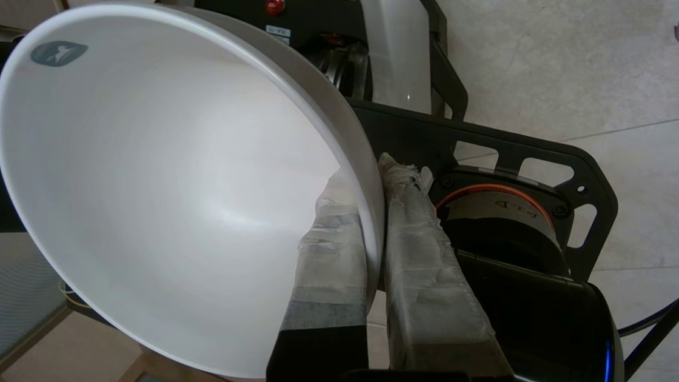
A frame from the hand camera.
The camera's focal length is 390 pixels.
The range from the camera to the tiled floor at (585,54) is 66.4 centimeters.
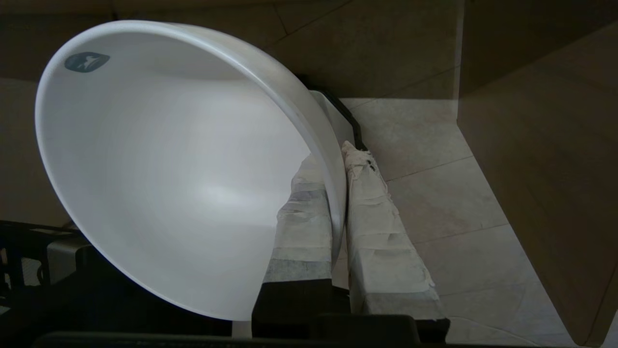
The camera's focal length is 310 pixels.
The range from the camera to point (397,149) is 118.9 centimeters.
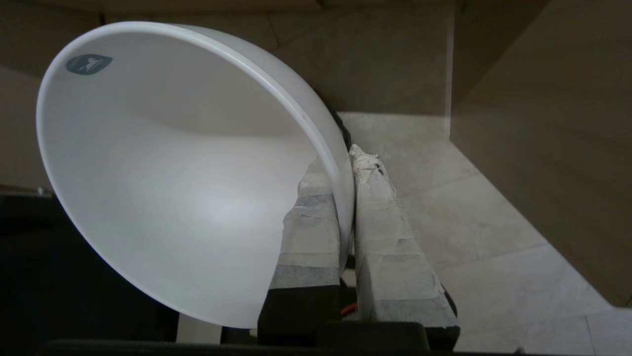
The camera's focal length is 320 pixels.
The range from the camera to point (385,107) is 110.2 centimeters.
